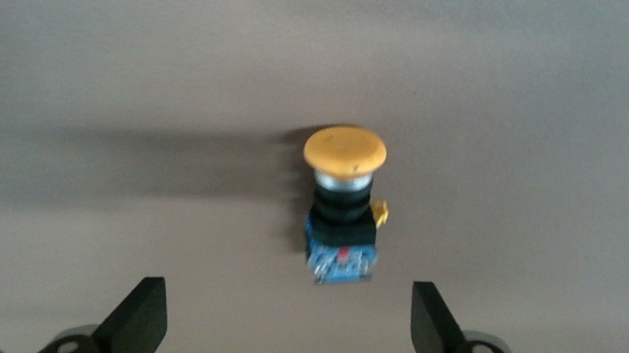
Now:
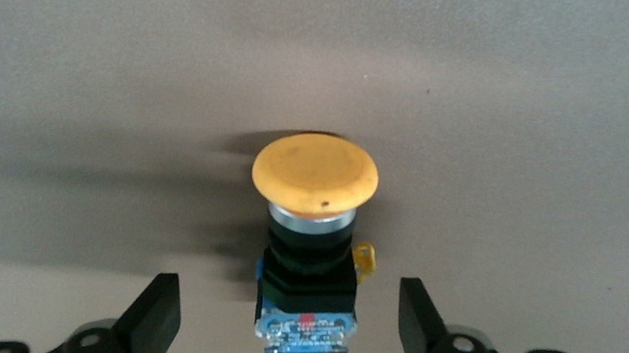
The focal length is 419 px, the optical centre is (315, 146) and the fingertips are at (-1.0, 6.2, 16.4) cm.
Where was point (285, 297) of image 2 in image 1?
[328, 238]
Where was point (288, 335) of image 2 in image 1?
[330, 266]
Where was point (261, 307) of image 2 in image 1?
[310, 247]
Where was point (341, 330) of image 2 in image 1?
[367, 261]
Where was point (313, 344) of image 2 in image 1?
[347, 274]
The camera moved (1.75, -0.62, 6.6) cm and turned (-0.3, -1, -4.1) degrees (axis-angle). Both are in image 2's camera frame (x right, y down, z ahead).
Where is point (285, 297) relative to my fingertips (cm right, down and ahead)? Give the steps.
In image 1: (328, 238)
Lens distortion: small
With the camera's turn undone = (328, 238) rotated by (0.3, 1, 4.1) degrees = (329, 237)
Disparity in y = 237 - 297 = -60 px
Pixels from centre = 237 - 146 = 91 px
Depth = (focal length · move down - pixels from centre · move ahead) / disparity = (419 · (-0.62) - 91 · 6.6) / (-60) = (-259.78 - 600.6) / (-60) = -860.38 / (-60) = 14.3 cm
Right of the camera = (x - centre x) · depth / focal length = (285 - 315) · 14.3 / 419 = -1.0 cm
Down from the camera = (y - centre y) · depth / focal length = (297 - 146) · 14.3 / 419 = 5.2 cm
Offset = (right, down, depth) - fingertips = (-1.0, 5.2, 14.3) - (-1.0, 6.2, 16.4) = (0.0, -1.0, -2.1) cm
Would closing now pinch that exact spot? maybe
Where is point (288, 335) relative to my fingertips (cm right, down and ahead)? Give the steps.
In image 1: (330, 266)
Lens distortion: small
With the camera's turn undone = (330, 266) rotated by (0.3, 1, 4.1) degrees = (329, 265)
Disparity in y = 265 - 335 = -70 px
Pixels from centre = 265 - 146 = 119 px
Depth = (focal length · move down - pixels from centre · move ahead) / disparity = (419 · (-0.62) - 119 · 6.6) / (-70) = (-259.78 - 785.4) / (-70) = -1045.18 / (-70) = 14.9 cm
Right of the camera = (x - centre x) · depth / focal length = (288 - 315) · 14.9 / 419 = -1.0 cm
Down from the camera = (y - centre y) · depth / focal length = (335 - 146) · 14.9 / 419 = 6.7 cm
Offset = (right, down, depth) - fingertips = (-1.0, 6.7, 14.9) - (-1.0, 6.2, 16.4) = (0.0, 0.5, -1.5) cm
Would closing now pinch that exact spot? yes
